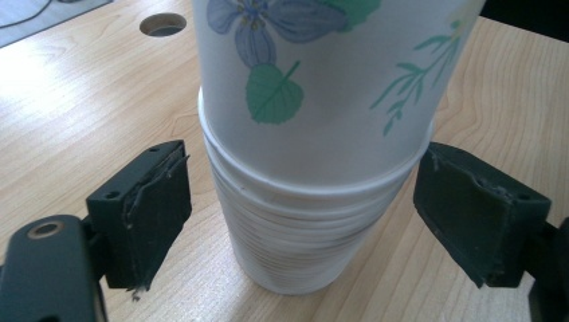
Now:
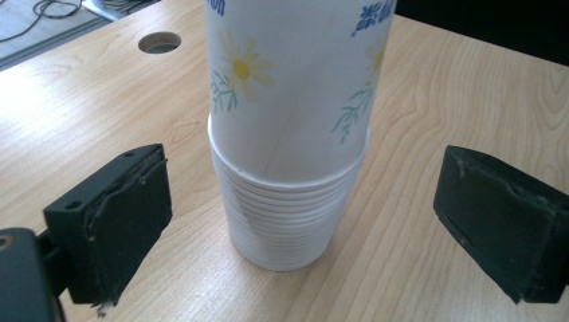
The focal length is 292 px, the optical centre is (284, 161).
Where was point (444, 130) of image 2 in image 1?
[481, 130]
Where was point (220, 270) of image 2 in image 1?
[220, 289]
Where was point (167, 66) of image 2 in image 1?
[169, 50]
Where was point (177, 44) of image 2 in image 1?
[182, 27]
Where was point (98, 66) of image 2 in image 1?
[95, 49]
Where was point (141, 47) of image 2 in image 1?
[143, 29]
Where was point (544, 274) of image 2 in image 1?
on the gripper
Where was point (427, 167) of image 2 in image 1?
hidden
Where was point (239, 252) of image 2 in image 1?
[242, 268]
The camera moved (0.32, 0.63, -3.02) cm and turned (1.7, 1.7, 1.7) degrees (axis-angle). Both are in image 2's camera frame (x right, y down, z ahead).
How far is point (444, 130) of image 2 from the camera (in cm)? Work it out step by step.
In image 1: (481, 130)
Lens distortion: small
With the camera's turn undone = (481, 130) rotated by (-1.7, -1.7, -1.7) degrees = (467, 134)
Parallax in x = 467 - 444 = 23 px
Pixels from centre = 467 - 284 = 183 px
Depth = (focal length * move right - pixels from centre * move ahead) / parallax = (292 * 0.32 - 183 * (-3.02)) / 23 = (93.44 - (-552.66)) / 23 = 646.1 / 23 = 28.1 cm
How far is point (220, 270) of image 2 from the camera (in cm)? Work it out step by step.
In image 1: (220, 289)
Lens distortion: small
With the camera's turn undone = (220, 289) rotated by (-1.7, -1.7, -1.7) degrees = (214, 302)
Parallax in y = 302 - 270 = 32 px
Pixels from centre = 302 - 161 = 141 px
Depth = (focal length * move down - pixels from centre * move ahead) / parallax = (292 * 0.63 - 141 * (-3.02)) / 32 = (183.96 - (-425.82)) / 32 = 609.78 / 32 = 19.1 cm
